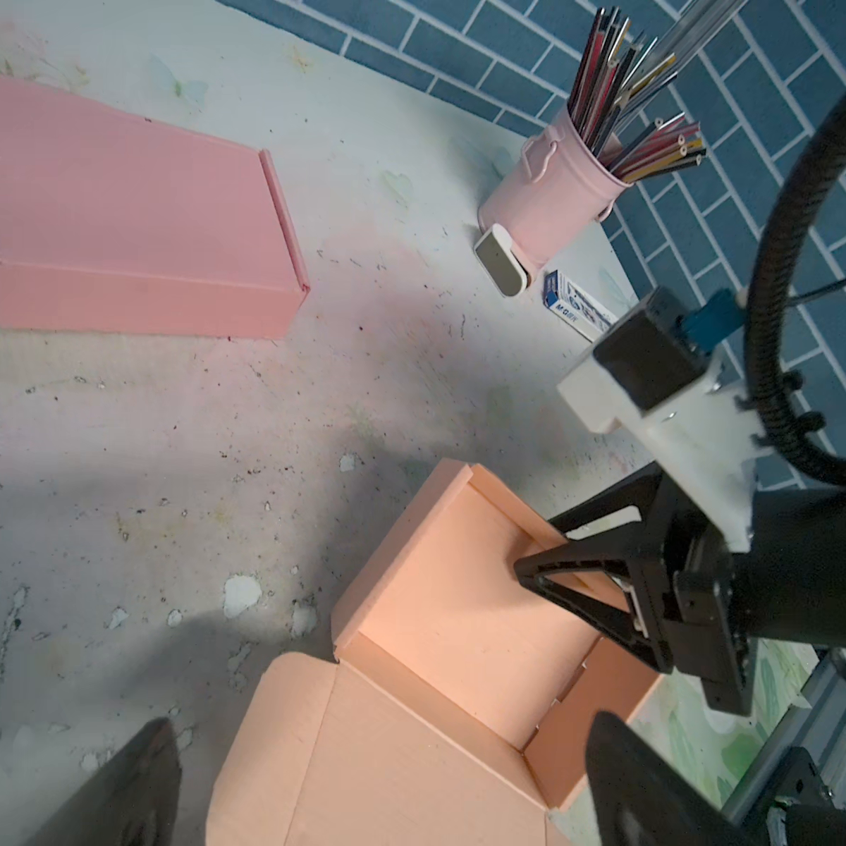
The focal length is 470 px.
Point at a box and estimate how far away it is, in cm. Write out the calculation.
Pixel: (130, 216)
Edges: (122, 331), (131, 114)
Apparent span = sqrt((131 - 122)^2 + (331 - 114)^2) = 217 px
Real span: about 11.2 cm
Depth = focal length * real span / apparent span = 470 * 11.2 / 217 = 24.3 cm
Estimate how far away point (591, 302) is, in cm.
54.5
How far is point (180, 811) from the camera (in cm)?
19.7
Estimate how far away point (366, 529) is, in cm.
29.3
